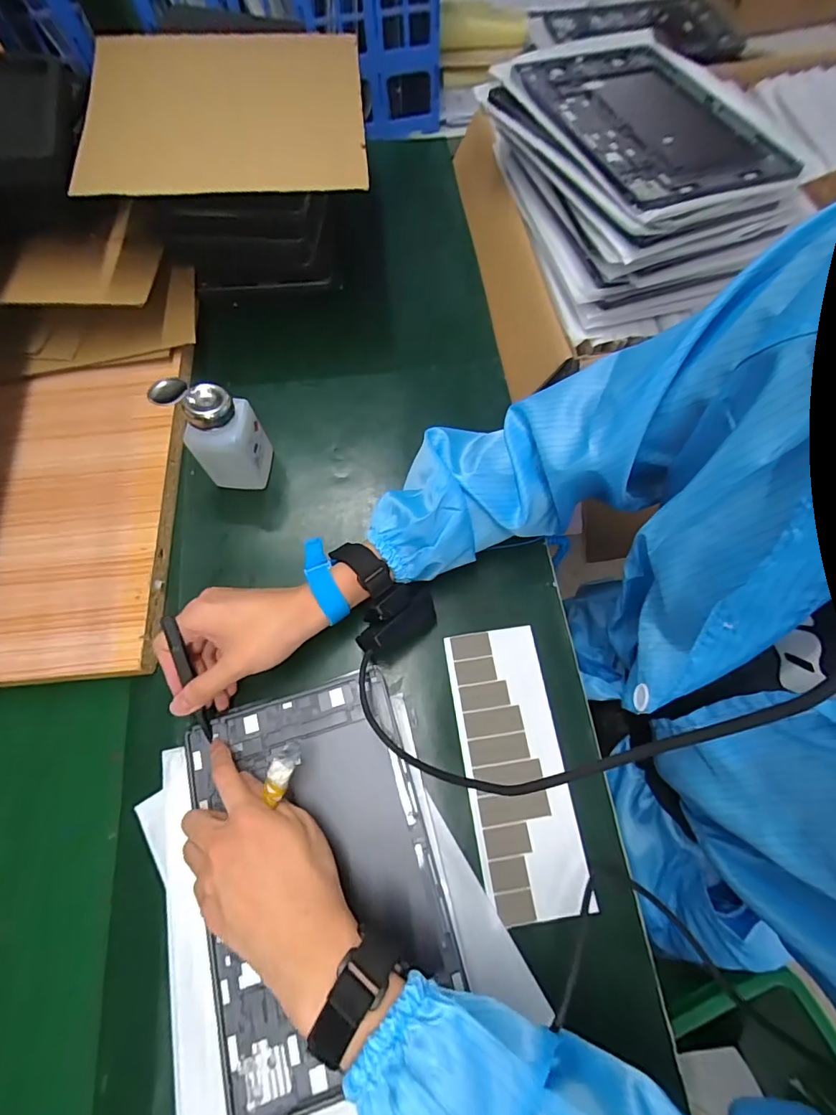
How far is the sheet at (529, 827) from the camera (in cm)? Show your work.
Edge pixels: (495, 630), (544, 922)
True size ≈ 24.5 cm
Apparent size = √((544 − 495)² + (922 − 630)²) = 296 px
Focal length ≈ 470 px
Distance = focal length × true size / apparent size = 470 × 24.5 / 296 = 38.9 cm
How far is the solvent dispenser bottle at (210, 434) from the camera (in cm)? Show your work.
Edge pixels: (176, 378), (263, 490)
True size ≈ 13.2 cm
Apparent size = √((263 − 176)² + (490 − 378)²) = 142 px
Distance = focal length × true size / apparent size = 470 × 13.2 / 142 = 43.7 cm
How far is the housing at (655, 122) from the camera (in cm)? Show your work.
Edge pixels: (512, 66), (800, 173)
True size ≈ 28.9 cm
Apparent size = √((800 − 512)² + (173 − 66)²) = 307 px
Distance = focal length × true size / apparent size = 470 × 28.9 / 307 = 44.2 cm
